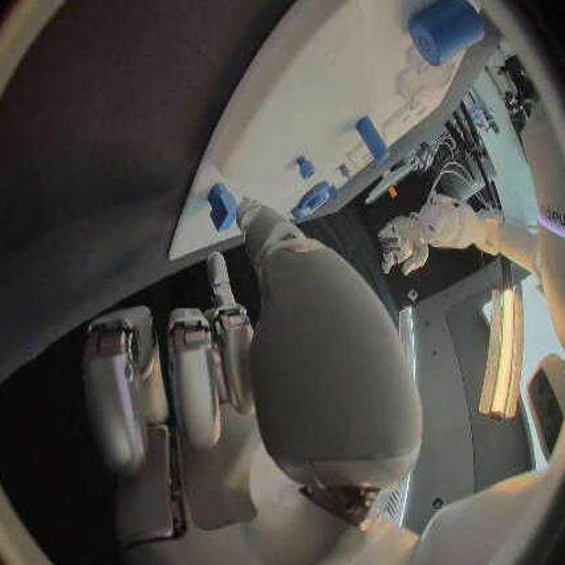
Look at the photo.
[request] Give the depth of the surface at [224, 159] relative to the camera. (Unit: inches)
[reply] Around 3.6 in.
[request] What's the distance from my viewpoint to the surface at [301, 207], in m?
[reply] Around 0.299 m.
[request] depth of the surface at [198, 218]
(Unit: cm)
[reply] Estimated at 14.1 cm.
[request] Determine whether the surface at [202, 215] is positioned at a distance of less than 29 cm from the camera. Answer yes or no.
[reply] Yes.
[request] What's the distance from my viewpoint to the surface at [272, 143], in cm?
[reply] Somewhere near 10.1 cm.
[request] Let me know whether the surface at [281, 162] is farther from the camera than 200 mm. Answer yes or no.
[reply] No.
